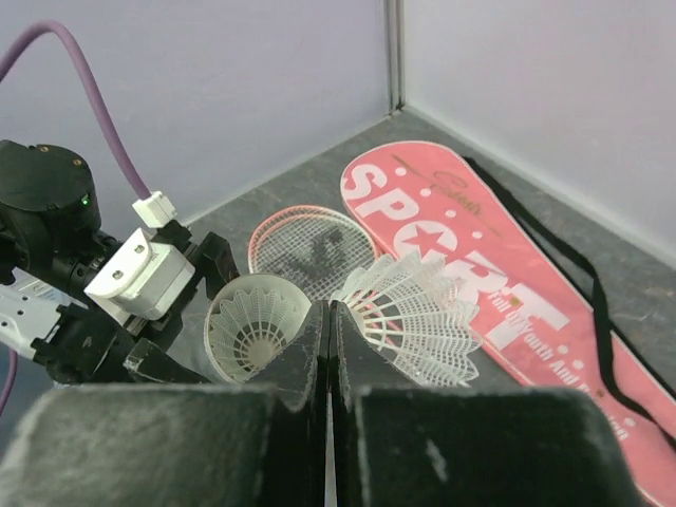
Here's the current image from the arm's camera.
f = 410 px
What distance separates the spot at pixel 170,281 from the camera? 0.252 m
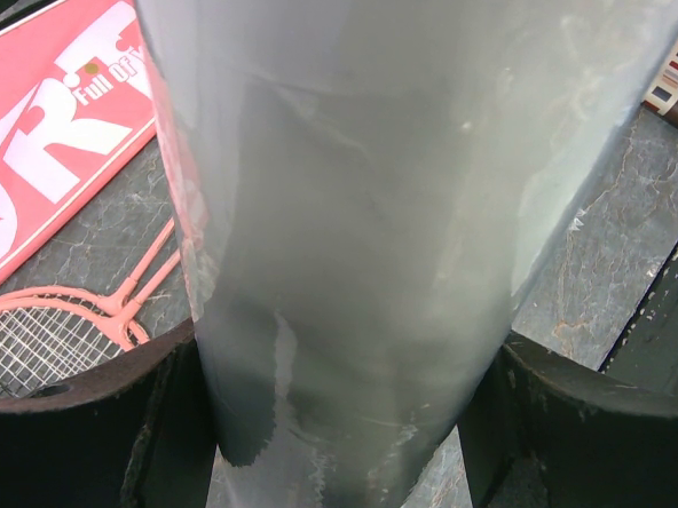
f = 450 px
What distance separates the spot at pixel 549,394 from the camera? 0.075 m
